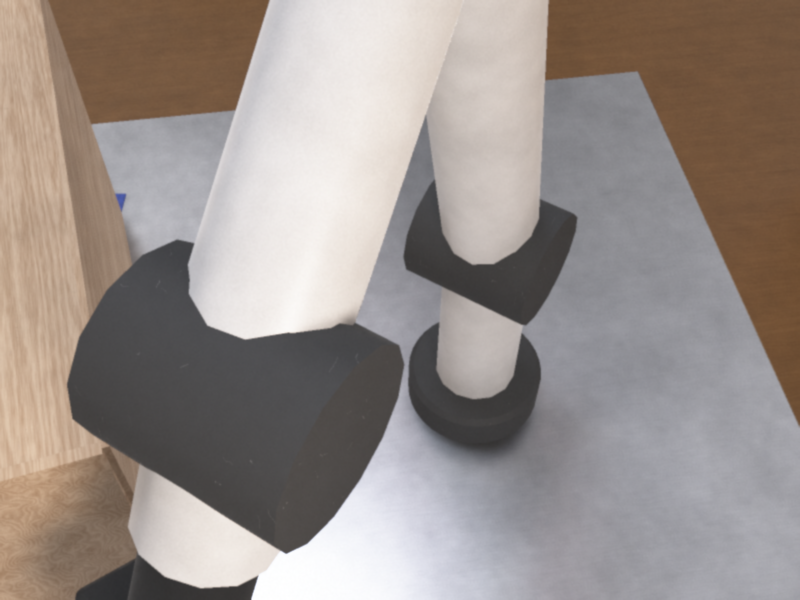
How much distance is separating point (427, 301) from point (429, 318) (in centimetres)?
1.8

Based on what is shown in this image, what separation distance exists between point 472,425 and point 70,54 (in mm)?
1570

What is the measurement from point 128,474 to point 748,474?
0.480 meters

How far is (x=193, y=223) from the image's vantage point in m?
0.878

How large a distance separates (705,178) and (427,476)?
1.223 m

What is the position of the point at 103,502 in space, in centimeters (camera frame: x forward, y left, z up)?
(46.9, 14.8, -10.1)

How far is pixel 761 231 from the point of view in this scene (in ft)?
5.509

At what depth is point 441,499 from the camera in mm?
714

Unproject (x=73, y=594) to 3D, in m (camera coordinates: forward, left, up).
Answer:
(0.539, 0.187, -0.169)

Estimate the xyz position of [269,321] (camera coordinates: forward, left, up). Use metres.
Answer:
(0.302, 0.042, -0.007)

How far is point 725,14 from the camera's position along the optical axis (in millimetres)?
2051

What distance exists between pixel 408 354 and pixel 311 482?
0.485m

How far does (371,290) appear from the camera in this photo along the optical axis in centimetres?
83.2

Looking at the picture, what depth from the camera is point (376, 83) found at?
293 mm

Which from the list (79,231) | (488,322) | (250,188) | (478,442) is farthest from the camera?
(478,442)

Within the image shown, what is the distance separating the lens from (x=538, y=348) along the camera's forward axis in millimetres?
796

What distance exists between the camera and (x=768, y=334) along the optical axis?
5.073 feet

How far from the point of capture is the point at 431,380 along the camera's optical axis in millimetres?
736

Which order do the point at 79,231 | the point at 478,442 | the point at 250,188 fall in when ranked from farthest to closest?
the point at 478,442
the point at 79,231
the point at 250,188

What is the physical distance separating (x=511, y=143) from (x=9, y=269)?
27.2cm

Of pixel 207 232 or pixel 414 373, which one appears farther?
pixel 414 373

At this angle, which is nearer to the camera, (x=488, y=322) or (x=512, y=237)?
(x=512, y=237)

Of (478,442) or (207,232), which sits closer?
(207,232)
